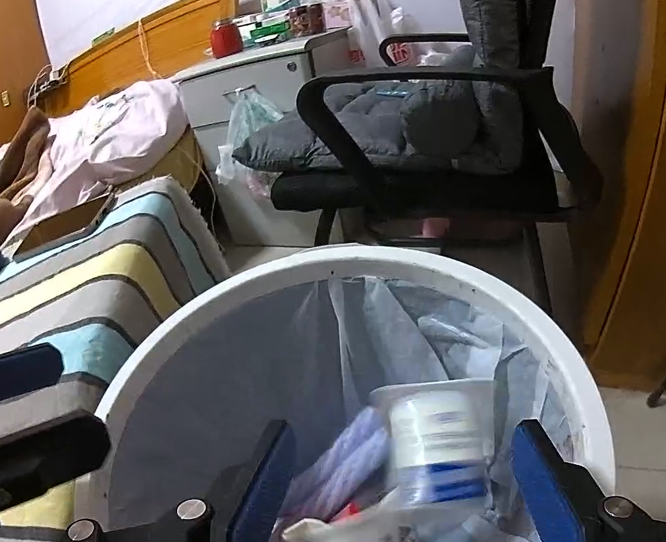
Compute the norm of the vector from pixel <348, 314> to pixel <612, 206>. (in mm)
Roughly 492 mm.

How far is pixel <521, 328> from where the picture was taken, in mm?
Roughly 171 mm.

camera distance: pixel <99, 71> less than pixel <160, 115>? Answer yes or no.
No.

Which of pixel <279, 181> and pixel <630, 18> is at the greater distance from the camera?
Pixel <279, 181>.

